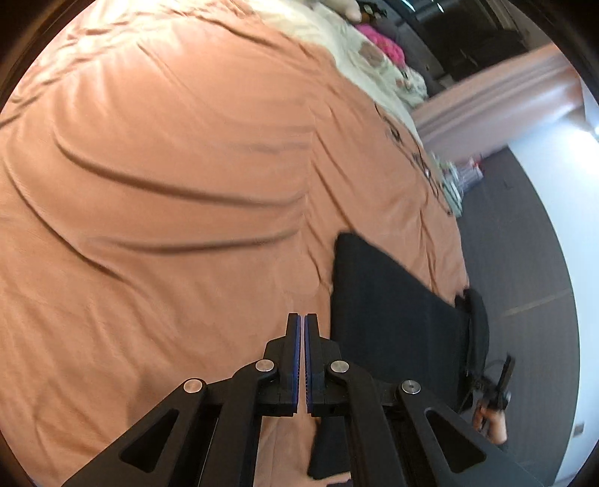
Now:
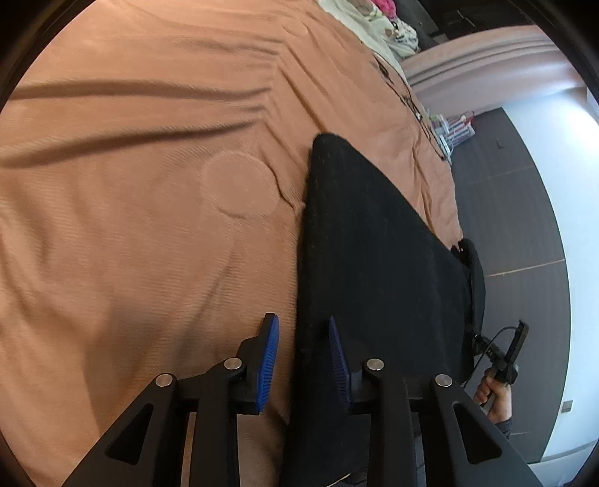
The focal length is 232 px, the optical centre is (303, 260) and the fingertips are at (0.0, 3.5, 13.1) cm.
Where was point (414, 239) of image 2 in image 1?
[413, 300]
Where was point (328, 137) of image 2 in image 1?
[347, 236]
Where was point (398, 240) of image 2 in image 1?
[400, 301]
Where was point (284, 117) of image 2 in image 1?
[319, 214]
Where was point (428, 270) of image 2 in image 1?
[425, 321]
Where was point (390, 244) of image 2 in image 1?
[394, 305]
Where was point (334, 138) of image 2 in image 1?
[351, 237]
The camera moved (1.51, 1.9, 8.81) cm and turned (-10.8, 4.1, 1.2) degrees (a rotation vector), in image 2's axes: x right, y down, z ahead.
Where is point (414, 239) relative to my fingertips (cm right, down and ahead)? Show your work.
In image 1: (413, 300)
Lens distortion: too large to triangulate
Depth by eye ≈ 23.8 cm
Right of the camera ≈ 12.5 cm
Down from the camera ≈ -2.4 cm
From the fingertips = (right, down, depth) - fingertips = (12.5, -2.4, 23.8) - (0.0, 3.5, 13.1) = (12.5, -5.9, 10.7) cm
Would the fingertips close on that exact spot? no
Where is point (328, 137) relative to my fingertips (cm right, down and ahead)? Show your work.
In image 1: (347, 236)
Lens distortion: too large to triangulate
Depth by eye ≈ 18.6 cm
Right of the camera ≈ 2.3 cm
Down from the camera ≈ -11.1 cm
From the fingertips = (right, down, depth) - fingertips = (2.3, -11.1, 18.6) - (0.0, 3.5, 13.1) = (2.3, -14.6, 5.5) cm
Would the fingertips close on that exact spot? no
